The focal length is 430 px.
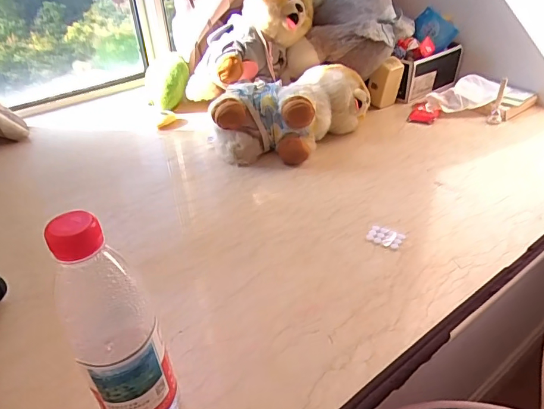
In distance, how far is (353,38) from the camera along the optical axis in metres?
0.786

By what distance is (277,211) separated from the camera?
64.4cm

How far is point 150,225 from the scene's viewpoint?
63.4 cm

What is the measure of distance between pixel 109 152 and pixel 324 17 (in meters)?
0.474

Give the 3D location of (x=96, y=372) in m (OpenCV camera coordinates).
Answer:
(-0.121, 0.116, 0.299)

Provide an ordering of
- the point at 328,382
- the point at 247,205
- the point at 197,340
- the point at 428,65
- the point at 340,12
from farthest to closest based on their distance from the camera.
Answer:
the point at 428,65, the point at 340,12, the point at 247,205, the point at 197,340, the point at 328,382

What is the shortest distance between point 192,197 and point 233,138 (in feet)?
0.434

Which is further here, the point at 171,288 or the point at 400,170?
the point at 400,170

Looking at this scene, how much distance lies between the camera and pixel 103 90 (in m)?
1.007

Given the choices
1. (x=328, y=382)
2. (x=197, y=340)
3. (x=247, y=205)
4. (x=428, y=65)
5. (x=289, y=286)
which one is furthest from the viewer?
(x=428, y=65)

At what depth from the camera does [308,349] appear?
443 millimetres

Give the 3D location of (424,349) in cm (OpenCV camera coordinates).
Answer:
(15.4, 14.6, 43.5)

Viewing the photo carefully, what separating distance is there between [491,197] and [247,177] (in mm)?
375

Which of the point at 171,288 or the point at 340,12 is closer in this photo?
the point at 171,288

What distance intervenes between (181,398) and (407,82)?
0.737 meters

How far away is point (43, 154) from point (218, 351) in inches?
21.99

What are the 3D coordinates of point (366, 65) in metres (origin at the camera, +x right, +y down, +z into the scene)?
(0.181, -0.265, 0.826)

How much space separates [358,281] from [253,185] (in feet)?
0.846

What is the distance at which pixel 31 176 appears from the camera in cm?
72.0

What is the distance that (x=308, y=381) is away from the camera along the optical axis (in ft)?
1.357

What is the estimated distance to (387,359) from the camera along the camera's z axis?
428mm

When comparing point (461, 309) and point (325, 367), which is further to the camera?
point (461, 309)

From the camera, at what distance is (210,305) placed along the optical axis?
501mm
